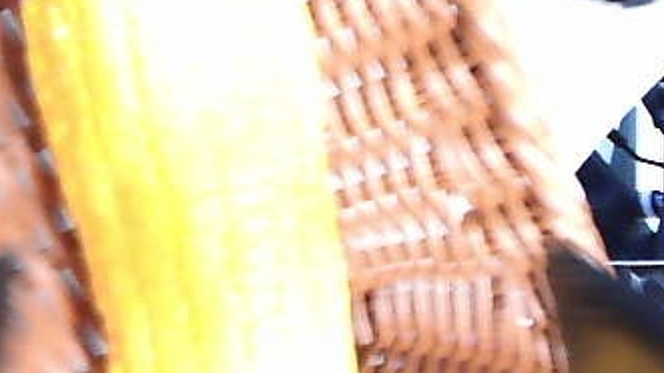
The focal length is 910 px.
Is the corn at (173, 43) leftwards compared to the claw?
Yes
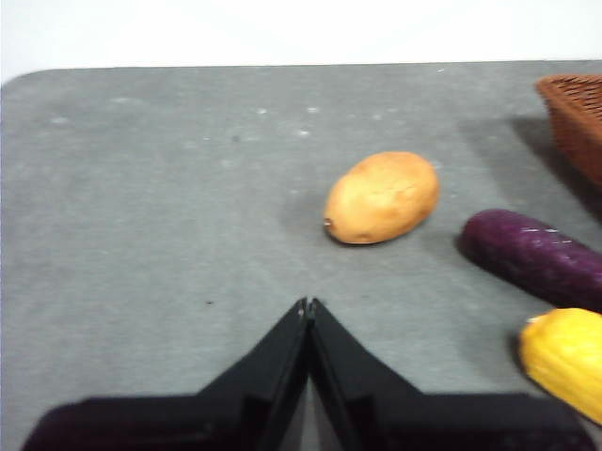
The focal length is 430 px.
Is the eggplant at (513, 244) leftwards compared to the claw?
No
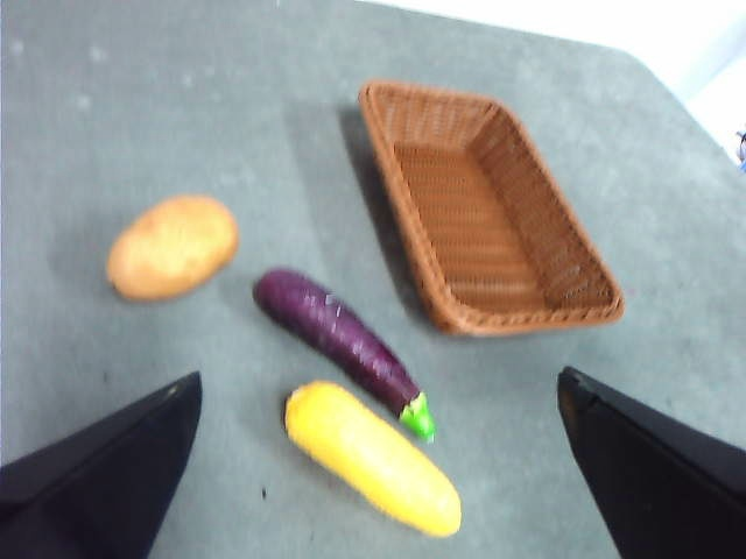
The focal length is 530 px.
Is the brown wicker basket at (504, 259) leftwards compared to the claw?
No
